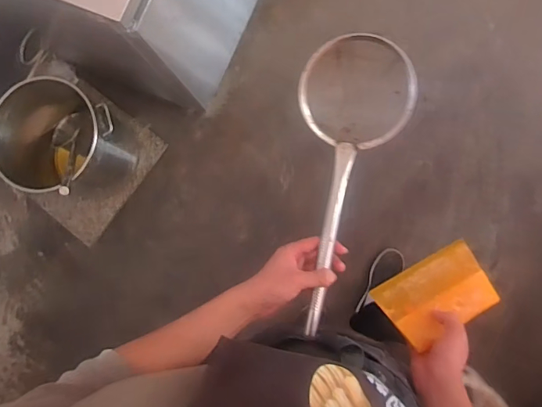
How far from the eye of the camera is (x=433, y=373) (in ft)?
1.999

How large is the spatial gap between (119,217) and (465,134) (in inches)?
53.80

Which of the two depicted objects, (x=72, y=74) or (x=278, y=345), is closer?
(x=278, y=345)

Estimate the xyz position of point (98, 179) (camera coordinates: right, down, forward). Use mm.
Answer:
(-675, -94, 1736)

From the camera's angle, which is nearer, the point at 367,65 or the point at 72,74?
the point at 367,65

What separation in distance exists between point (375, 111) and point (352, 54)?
3.44 inches

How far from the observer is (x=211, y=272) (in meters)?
1.660

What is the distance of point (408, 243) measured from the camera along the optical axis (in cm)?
157.6

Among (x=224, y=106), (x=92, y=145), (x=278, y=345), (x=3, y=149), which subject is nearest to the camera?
(x=278, y=345)

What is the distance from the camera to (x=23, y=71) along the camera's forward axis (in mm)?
1770

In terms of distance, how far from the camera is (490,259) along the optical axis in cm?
157.2

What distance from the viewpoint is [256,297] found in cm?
59.8

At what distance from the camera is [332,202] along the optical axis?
2.102 feet

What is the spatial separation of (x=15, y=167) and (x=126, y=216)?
16.74 inches

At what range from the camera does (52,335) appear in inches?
70.34

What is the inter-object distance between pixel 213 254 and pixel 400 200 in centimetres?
71.5

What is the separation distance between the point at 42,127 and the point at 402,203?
4.430 ft

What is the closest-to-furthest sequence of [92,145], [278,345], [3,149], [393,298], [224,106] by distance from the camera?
[278,345], [393,298], [92,145], [3,149], [224,106]

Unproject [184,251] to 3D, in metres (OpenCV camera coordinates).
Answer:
(-0.331, 0.185, 1.701)

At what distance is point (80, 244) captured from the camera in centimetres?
177.4

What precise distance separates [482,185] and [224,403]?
1533 mm

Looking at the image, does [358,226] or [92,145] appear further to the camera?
[358,226]

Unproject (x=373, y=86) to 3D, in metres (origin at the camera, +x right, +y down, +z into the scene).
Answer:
(0.147, -0.168, 0.635)
